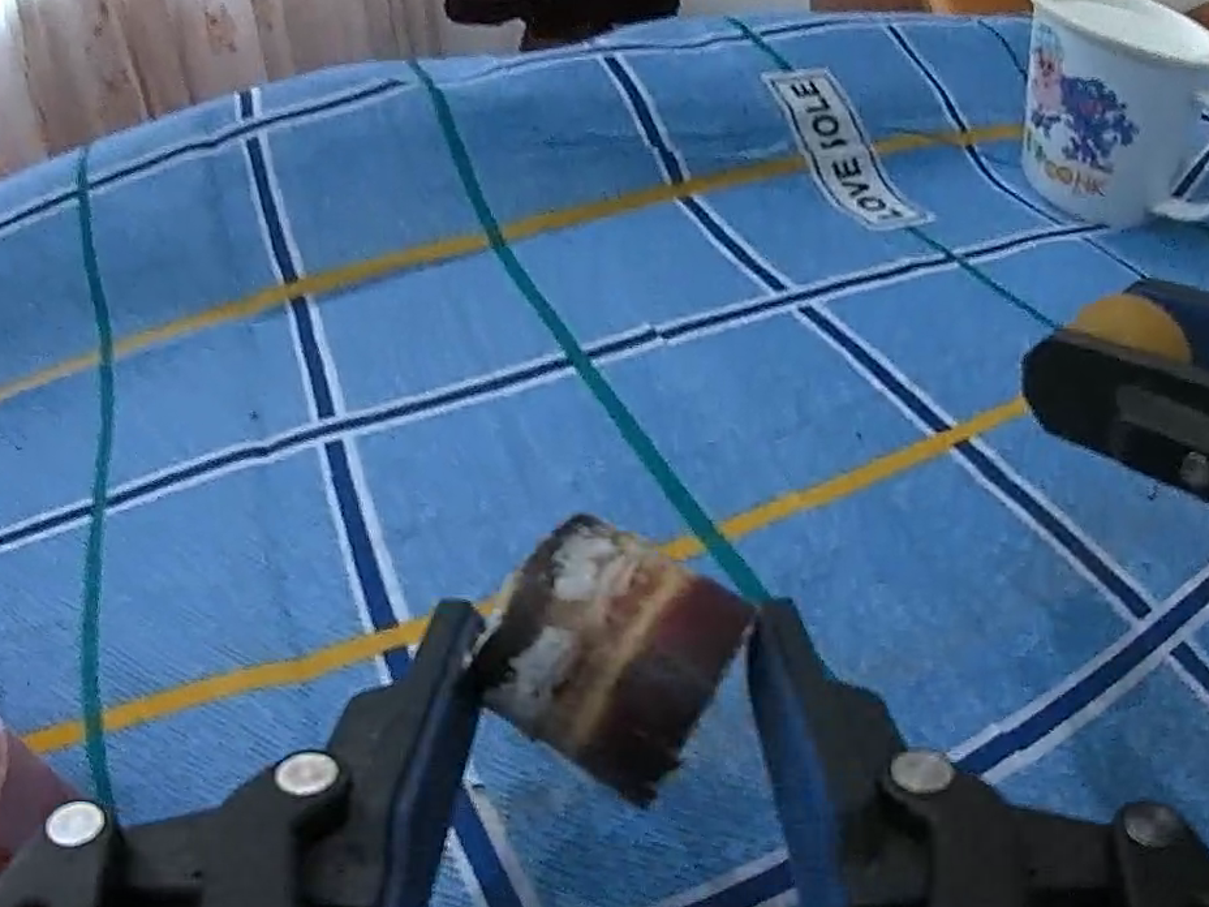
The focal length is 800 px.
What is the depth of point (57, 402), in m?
0.236
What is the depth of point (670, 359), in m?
0.238
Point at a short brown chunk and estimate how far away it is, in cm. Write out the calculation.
Pixel: (625, 676)
Opposite edges: (501, 587), (703, 711)
Size in pixels = sqrt((703 - 501)**2 + (711 - 587)**2) = 237 px
True size ~ 3.0 cm
Depth = focal length * true size / size in pixels = 800 * 3.0 / 237 = 10.1 cm
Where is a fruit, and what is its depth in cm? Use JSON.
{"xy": [1134, 322], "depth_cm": 11.6}
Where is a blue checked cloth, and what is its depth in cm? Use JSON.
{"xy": [222, 468], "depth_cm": 21.0}
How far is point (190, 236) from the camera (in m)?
0.269
